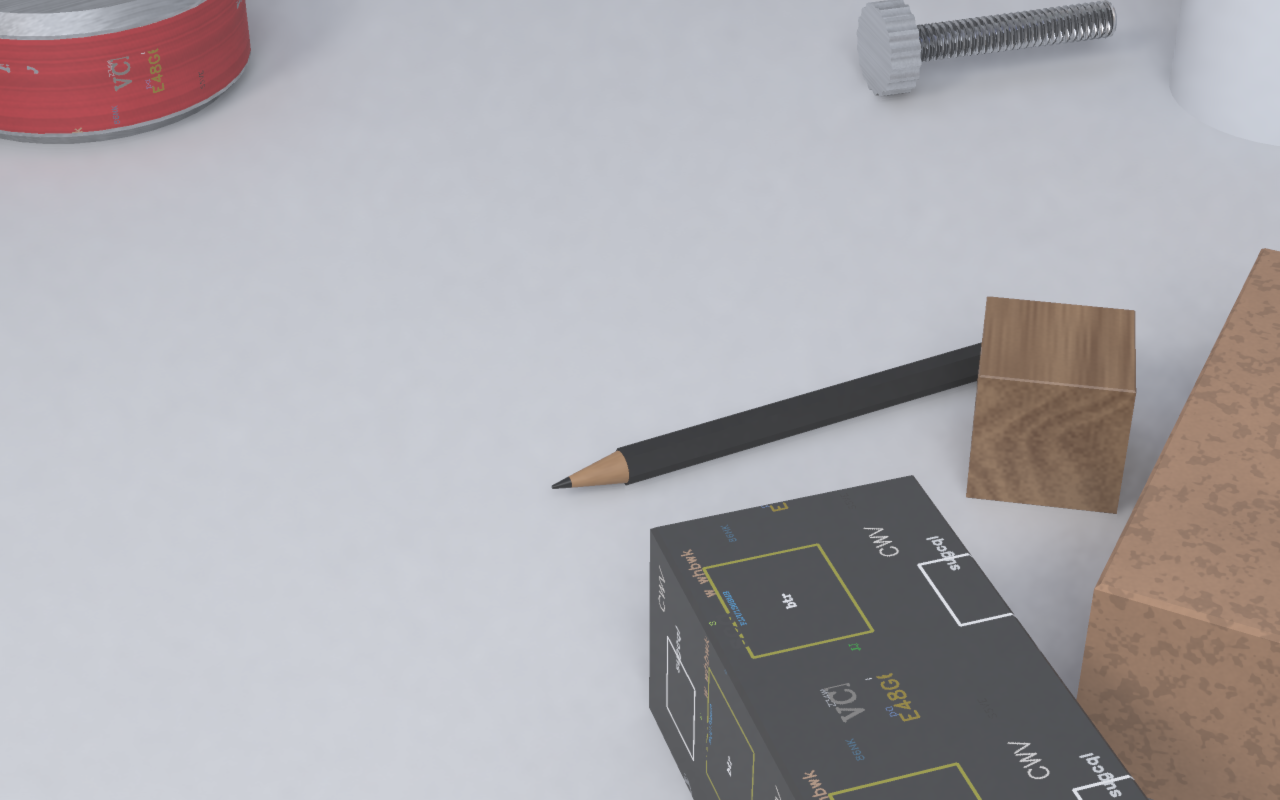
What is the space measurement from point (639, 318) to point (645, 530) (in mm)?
74

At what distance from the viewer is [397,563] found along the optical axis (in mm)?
394

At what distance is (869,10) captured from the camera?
0.545 m

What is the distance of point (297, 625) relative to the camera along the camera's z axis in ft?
1.246

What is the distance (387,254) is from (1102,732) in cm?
21.4

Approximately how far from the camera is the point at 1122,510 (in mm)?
407

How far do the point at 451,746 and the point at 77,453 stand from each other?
0.377 ft

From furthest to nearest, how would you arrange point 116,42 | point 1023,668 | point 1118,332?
point 116,42 > point 1118,332 > point 1023,668

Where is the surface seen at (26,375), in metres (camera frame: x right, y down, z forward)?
(-0.128, -0.005, 0.445)

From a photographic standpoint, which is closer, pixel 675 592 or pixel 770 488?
pixel 675 592

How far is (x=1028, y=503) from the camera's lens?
0.408 meters

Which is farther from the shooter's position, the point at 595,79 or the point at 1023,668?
the point at 595,79

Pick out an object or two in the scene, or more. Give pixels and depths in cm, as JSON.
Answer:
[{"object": "block", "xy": [1053, 404], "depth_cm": 39.5}, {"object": "pencil", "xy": [780, 420], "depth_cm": 42.2}]

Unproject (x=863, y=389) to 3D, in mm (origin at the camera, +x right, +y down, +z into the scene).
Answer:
(45, -2, 429)

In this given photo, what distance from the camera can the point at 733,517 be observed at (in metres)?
0.340

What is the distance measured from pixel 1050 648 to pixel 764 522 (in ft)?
0.222

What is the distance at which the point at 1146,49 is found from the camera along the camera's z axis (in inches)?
22.60

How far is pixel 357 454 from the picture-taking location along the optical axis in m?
0.422
